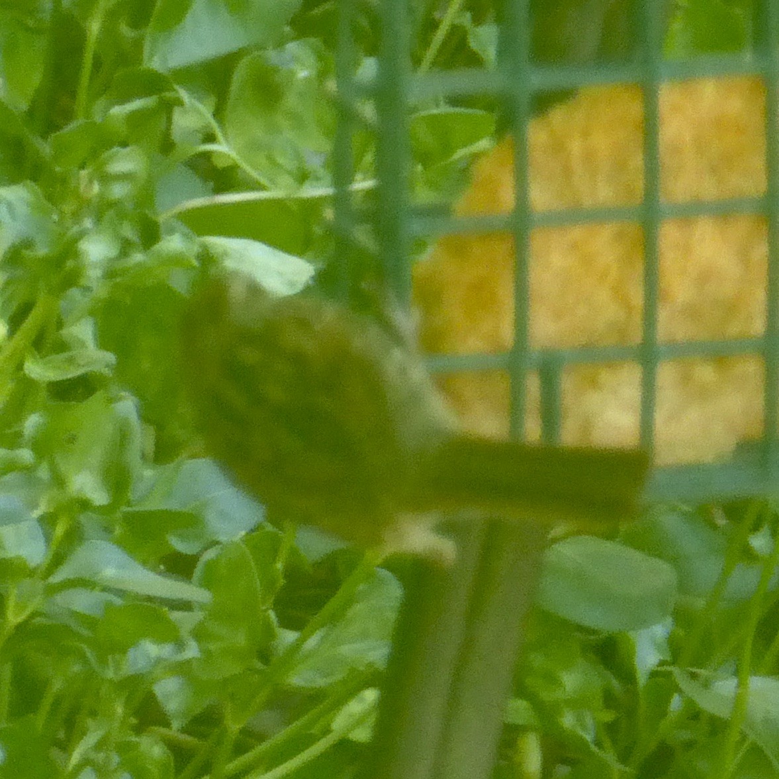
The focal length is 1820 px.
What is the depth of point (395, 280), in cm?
37.2
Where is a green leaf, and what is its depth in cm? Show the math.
Pixel: (122, 573)
Edges: (66, 559), (210, 598)
Size in pixels = √((210 − 66)² + (598 − 559)²) = 149 px
Physical size ≈ 4.1 cm
Distance = focal length × physical size / size in pixels = 1820 × 4.1 / 149 = 50.1 cm
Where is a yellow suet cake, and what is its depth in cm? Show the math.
Pixel: (613, 271)
Edges: (529, 439), (716, 80)
Size in pixels = √((716 − 529)² + (439 − 80)²) = 405 px
Physical size ≈ 9.5 cm
Distance = focal length × physical size / size in pixels = 1820 × 9.5 / 405 = 42.7 cm
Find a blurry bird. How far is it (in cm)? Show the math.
Pixel: (366, 426)
Edges: (185, 351), (612, 519)
Size in pixels = √((612 − 185)² + (519 − 351)²) = 459 px
Physical size ≈ 10.3 cm
Distance = focal length × physical size / size in pixels = 1820 × 10.3 / 459 = 40.8 cm
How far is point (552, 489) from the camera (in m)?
0.368
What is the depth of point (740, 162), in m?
0.429
